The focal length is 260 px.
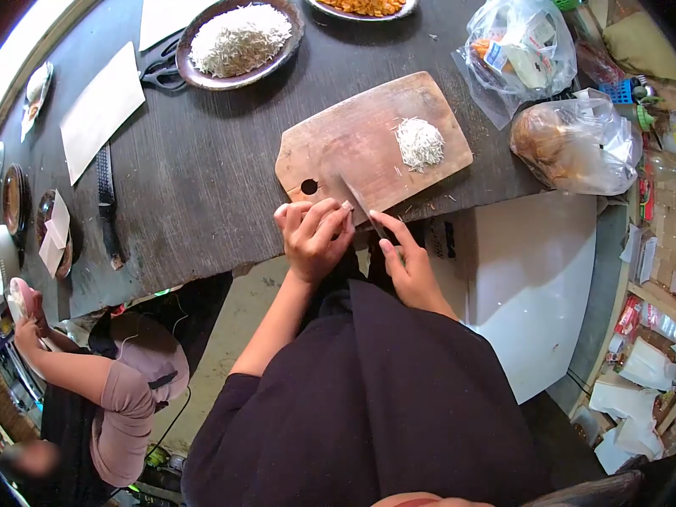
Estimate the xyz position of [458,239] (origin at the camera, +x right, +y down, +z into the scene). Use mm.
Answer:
(286, -35, 568)

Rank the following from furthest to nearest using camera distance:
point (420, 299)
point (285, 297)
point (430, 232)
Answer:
point (430, 232)
point (285, 297)
point (420, 299)

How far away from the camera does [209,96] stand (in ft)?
0.958

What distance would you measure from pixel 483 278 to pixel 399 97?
1.381 ft

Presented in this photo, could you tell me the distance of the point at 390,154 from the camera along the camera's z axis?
0.328 meters

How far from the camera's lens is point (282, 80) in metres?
0.298

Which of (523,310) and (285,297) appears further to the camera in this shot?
(523,310)

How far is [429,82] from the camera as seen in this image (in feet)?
0.990

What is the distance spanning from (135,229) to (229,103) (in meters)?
0.254

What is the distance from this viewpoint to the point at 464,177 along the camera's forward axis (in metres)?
0.353

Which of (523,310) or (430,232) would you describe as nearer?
(523,310)

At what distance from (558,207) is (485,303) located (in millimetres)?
377

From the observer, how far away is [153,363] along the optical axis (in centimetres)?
48.9

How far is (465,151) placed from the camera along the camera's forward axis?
1.083 ft

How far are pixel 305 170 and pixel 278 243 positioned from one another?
0.357 ft

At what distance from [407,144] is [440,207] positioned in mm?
111

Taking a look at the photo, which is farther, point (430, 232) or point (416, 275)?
point (430, 232)

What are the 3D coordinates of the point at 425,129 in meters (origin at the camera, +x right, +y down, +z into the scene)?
(0.120, -0.171, 0.312)

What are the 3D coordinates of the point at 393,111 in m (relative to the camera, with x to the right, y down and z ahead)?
(0.076, -0.194, 0.311)

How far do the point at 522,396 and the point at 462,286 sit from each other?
58.0 cm

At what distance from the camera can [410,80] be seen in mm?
301

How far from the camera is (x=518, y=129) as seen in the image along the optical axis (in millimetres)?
313

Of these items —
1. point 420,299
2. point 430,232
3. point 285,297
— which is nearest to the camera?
point 420,299
